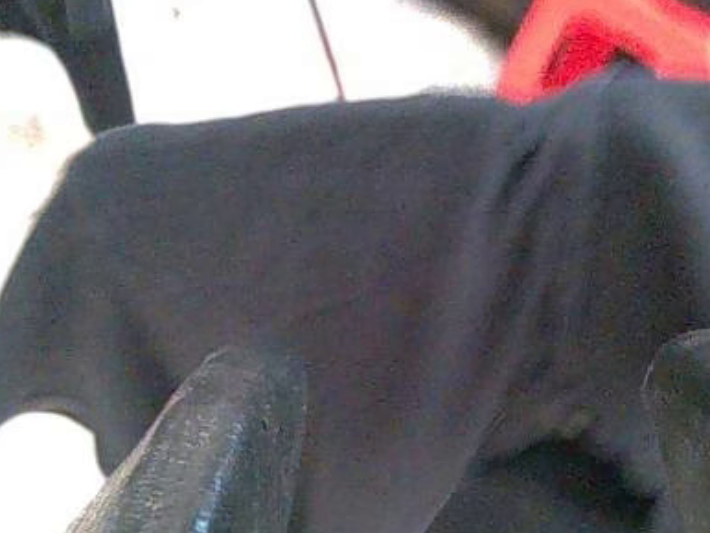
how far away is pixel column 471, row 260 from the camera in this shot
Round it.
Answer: Around 17 cm.
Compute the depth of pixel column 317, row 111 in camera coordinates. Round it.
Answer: Around 18 cm.
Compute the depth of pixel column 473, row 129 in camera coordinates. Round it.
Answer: Around 17 cm.
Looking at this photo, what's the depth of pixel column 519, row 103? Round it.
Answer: Around 17 cm.
